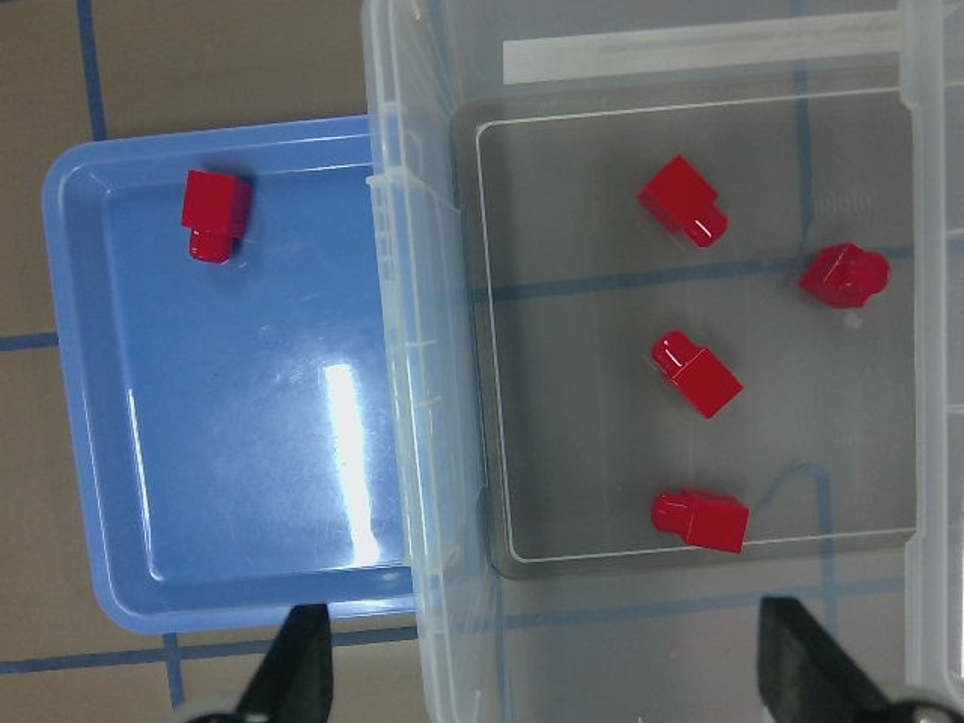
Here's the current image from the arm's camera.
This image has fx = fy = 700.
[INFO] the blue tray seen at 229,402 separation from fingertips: 15.3 inches.
